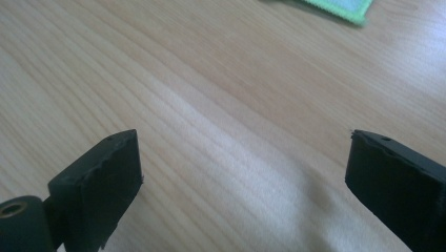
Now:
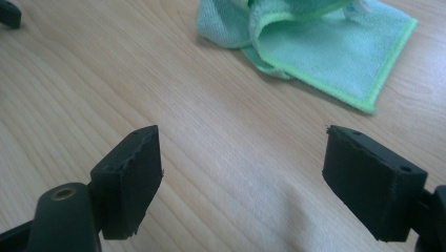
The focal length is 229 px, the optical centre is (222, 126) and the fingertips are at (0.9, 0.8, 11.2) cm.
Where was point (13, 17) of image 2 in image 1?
out of view
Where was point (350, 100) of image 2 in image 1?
[341, 12]
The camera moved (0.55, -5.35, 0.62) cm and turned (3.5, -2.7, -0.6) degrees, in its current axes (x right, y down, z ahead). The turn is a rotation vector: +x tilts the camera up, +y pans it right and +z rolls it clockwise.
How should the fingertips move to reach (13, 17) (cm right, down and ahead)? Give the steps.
Same point in image 1: out of view, so can't triangulate
Depth by eye ≈ 22.4 cm
Right of the camera ≈ -20.6 cm
Down from the camera ≈ -10.8 cm
From the fingertips = (right, down, depth) - fingertips = (-20.6, -10.8, 22.4) - (0.9, 0.8, 11.2) = (-21.5, -11.6, 11.2) cm
Would closing now pinch that exact spot? no
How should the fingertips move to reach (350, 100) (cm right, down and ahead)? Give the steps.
Same point in image 1: (341, 12)
Lens distortion: small
With the camera's turn undone = (341, 12) rotated by (-3.5, 2.7, 0.6) degrees = (353, 28)
Parallax in y = 28 - 100 = -72 px
Pixels from centre = 28 - 126 = -98 px
Depth = (focal length * move down - pixels from centre * move ahead) / parallax = (229 * (-5.35) - (-98) * 0.62) / (-72) = (-1225.15 - (-60.76)) / (-72) = -1164.39 / (-72) = 16.2 cm
Right of the camera ≈ 9.2 cm
Down from the camera ≈ -1.9 cm
From the fingertips = (right, down, depth) - fingertips = (9.2, -1.9, 16.2) - (0.9, 0.8, 11.2) = (8.3, -2.7, 5.0) cm
Would closing now pinch that exact spot? no
